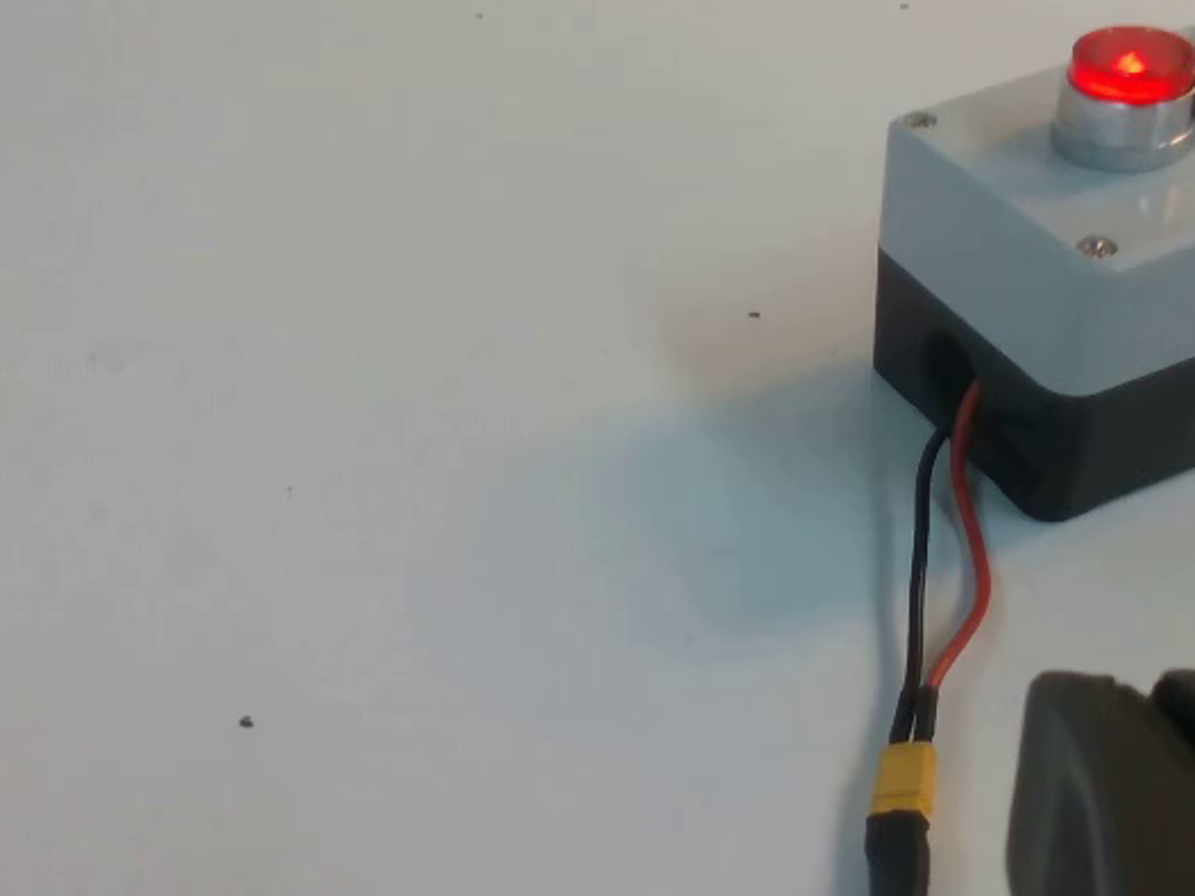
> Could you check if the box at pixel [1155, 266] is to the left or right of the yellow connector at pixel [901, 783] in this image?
right
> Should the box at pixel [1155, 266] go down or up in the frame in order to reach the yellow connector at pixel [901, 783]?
down
